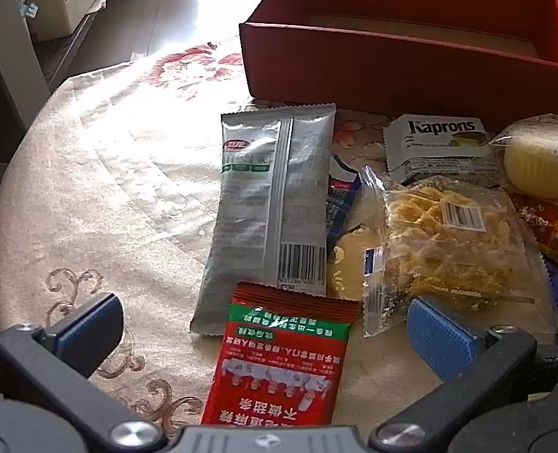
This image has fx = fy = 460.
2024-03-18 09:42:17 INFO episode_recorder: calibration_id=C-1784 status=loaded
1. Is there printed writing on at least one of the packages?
Yes, there is printed writing on at least one of the packages.
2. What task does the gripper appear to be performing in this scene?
The gripper appears to be reaching for one of the packaged snacks on the table.
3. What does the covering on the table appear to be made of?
Patterned fabric
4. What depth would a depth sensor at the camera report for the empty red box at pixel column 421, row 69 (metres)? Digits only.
0.290
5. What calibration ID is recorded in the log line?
The calibration ID recorded in the log line is C-1784.
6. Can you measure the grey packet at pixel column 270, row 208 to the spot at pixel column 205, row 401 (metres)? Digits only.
0.103
